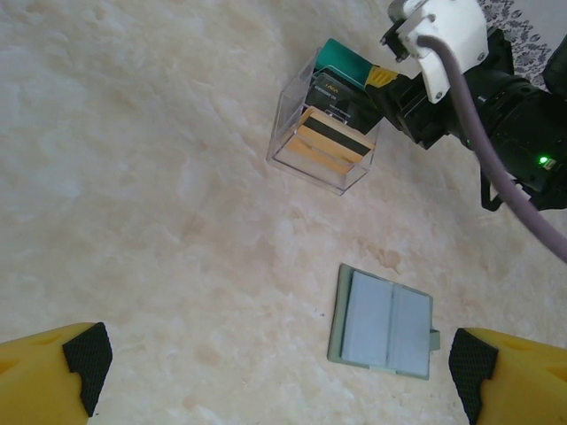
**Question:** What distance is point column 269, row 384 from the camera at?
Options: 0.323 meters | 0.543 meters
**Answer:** 0.323 meters

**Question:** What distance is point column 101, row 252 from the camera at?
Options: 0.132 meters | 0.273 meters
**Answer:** 0.273 meters

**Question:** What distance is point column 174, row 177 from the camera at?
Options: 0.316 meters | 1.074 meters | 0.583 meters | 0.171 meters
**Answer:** 0.316 meters

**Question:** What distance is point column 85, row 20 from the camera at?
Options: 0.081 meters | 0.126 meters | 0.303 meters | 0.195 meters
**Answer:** 0.303 meters

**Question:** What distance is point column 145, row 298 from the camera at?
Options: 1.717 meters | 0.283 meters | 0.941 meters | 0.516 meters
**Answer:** 0.283 meters

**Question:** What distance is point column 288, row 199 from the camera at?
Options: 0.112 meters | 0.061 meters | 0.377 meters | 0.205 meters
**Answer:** 0.377 meters

